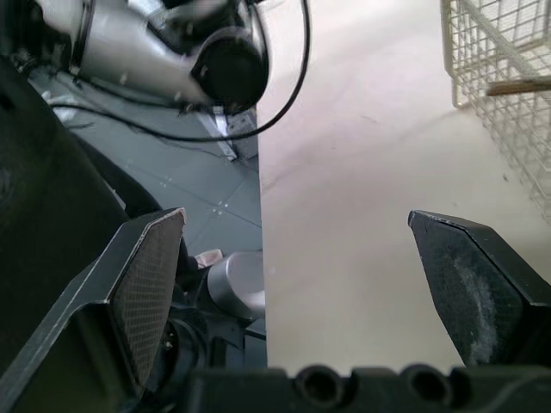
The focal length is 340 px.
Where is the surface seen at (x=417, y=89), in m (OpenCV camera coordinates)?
(0.131, -0.111, 0.307)

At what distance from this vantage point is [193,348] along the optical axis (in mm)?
326

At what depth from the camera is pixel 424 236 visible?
0.318ft

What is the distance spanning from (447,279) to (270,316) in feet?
0.588

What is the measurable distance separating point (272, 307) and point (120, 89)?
8.75 inches

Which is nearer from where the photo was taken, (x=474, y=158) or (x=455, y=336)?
(x=455, y=336)

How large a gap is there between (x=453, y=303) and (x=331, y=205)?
19.8 cm

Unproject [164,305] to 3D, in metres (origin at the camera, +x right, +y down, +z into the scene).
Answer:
(-0.028, 0.024, 0.085)

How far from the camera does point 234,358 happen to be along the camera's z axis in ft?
1.209

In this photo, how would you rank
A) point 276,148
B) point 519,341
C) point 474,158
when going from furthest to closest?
point 276,148 > point 474,158 > point 519,341

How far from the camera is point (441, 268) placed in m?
0.086

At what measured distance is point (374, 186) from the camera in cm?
26.8

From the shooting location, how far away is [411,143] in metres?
0.275

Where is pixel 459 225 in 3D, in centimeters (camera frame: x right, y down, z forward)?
(4.4, 0.4, 7.9)

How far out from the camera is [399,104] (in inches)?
12.02

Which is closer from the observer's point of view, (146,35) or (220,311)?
(146,35)

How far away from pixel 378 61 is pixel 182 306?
0.340 metres

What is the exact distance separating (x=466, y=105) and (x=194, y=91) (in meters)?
0.226

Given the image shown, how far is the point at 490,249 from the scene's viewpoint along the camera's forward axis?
7.0cm

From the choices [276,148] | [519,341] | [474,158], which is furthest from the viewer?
[276,148]

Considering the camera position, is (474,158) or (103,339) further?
(474,158)

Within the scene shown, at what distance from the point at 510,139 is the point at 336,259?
0.152 m

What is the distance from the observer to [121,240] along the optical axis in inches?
2.91
